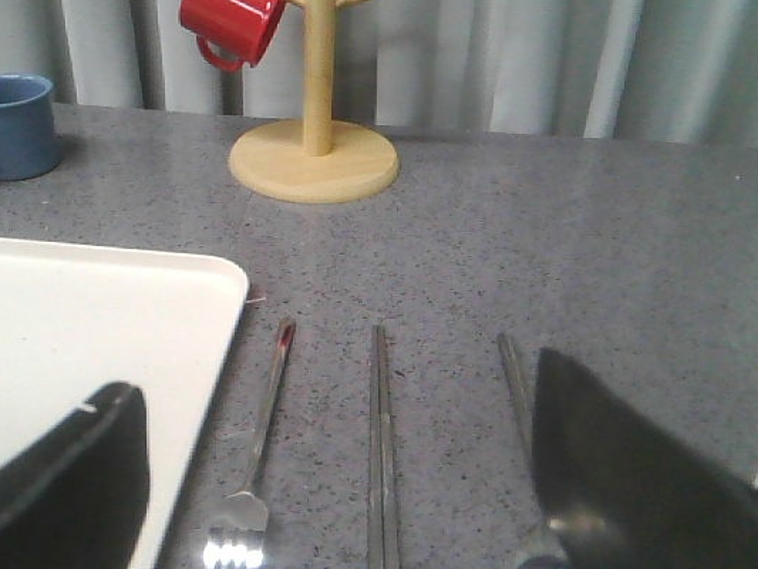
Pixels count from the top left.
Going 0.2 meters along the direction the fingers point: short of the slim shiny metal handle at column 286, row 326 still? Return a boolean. true
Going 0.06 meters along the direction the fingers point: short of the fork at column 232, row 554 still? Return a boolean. true
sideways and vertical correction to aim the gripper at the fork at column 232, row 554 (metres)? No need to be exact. 0.05 left, 0.16 down
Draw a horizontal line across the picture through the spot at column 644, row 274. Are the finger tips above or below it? below
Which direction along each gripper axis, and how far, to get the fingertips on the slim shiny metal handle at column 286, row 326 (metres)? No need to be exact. 0.03 left, 0.13 down, 0.28 forward
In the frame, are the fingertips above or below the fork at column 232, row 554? above
